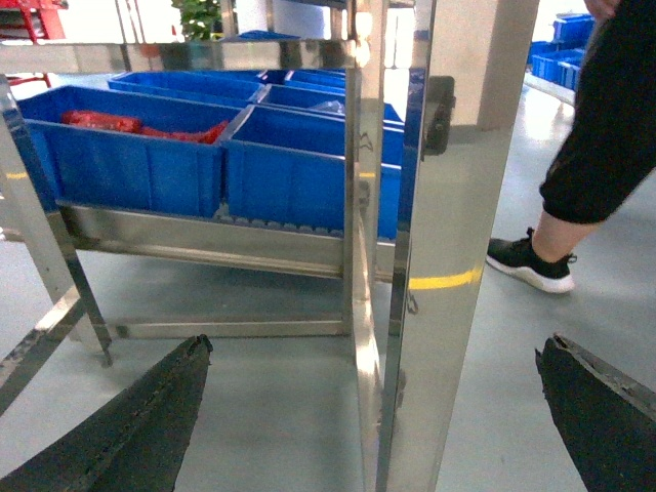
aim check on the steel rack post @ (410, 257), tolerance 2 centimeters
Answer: no
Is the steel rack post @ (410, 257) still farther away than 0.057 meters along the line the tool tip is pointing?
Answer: yes
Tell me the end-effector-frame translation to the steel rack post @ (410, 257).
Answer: right 2.5 centimeters / down 2.5 centimeters / forward 8.6 centimeters
